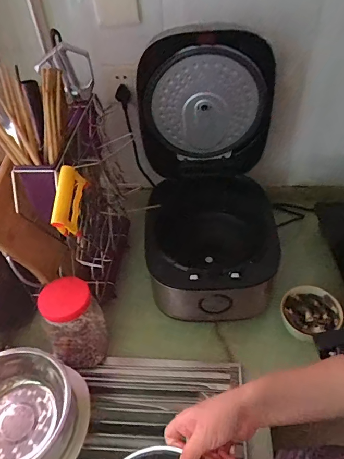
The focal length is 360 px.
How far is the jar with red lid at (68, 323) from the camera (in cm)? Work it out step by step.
Edge pixels: (58, 278), (90, 368)
True span: about 17.8 cm
Span in pixels = sqrt((90 - 58)^2 + (368 - 278)^2) = 96 px
Depth = focal length * true span / span in pixels = 360 * 17.8 / 96 = 66.8 cm
